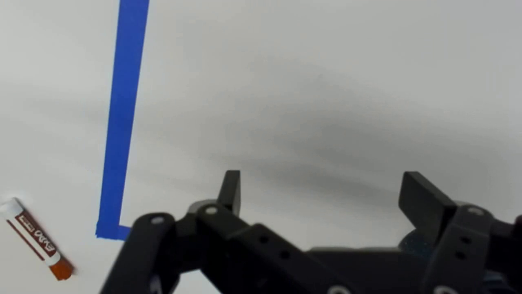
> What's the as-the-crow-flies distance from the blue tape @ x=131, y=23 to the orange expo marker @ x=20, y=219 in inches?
It's about 10.2 inches.
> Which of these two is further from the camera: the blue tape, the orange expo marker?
The orange expo marker is the more distant one.
